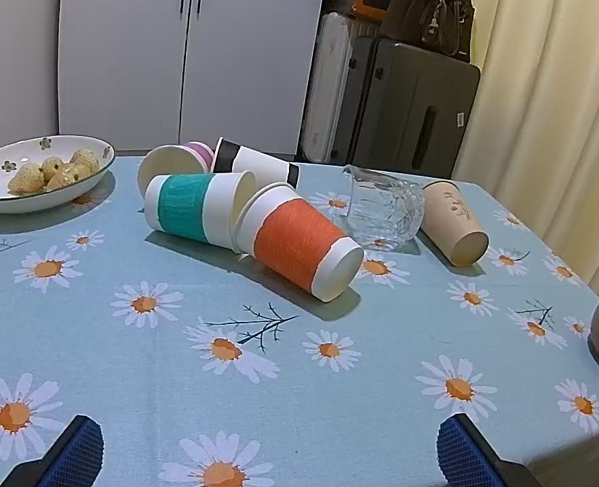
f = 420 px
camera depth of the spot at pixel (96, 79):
140.1 cm.
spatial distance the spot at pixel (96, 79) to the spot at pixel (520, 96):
147.9 cm.
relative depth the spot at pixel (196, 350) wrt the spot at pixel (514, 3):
-78.8 cm.
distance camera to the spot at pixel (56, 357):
24.0 cm.
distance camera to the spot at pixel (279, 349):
28.9 cm.
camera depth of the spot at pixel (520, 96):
111.3 cm.
